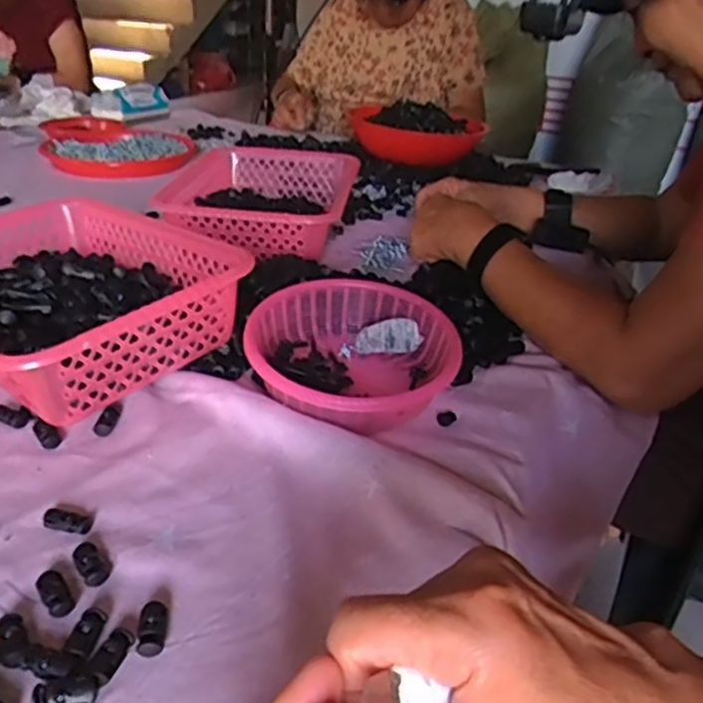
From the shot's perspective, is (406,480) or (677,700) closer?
(677,700)

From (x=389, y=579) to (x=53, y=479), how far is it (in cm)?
23.0

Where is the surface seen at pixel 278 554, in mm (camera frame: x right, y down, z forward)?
(-43, 120, 412)

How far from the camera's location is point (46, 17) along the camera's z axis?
1.527 metres

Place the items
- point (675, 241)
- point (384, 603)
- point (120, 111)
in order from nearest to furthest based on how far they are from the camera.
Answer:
point (384, 603) < point (675, 241) < point (120, 111)

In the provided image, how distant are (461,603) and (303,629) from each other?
17.8 cm

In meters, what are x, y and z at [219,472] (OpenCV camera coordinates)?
(-0.090, 0.083, 0.474)

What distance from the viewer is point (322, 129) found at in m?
1.404

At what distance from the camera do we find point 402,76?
1356mm

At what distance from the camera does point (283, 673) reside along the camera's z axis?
1.141 feet

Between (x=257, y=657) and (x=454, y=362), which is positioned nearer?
(x=257, y=657)

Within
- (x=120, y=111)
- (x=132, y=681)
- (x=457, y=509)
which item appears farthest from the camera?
(x=120, y=111)

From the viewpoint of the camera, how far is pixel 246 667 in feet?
1.140

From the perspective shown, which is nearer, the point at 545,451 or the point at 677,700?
the point at 677,700

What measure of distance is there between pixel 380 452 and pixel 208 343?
0.177 meters

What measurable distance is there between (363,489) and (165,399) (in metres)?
0.185

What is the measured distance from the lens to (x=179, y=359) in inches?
21.20

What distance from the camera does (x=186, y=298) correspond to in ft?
1.655

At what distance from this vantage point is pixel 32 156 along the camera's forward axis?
107.0 centimetres

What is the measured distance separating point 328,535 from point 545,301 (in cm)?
31.8

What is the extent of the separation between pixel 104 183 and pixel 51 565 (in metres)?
0.733

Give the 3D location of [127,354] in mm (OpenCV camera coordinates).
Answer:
(-160, 2, 496)

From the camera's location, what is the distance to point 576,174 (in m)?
1.079
